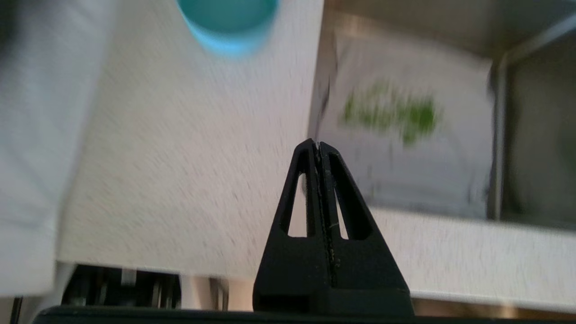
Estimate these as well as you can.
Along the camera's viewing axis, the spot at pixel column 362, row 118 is 588 mm out.
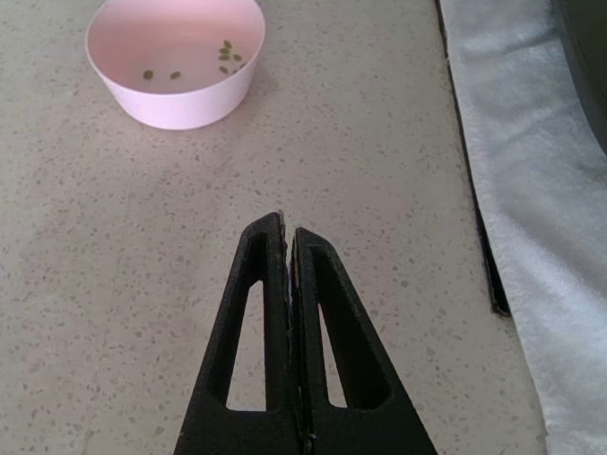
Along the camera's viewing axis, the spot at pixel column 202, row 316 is 333 mm out.
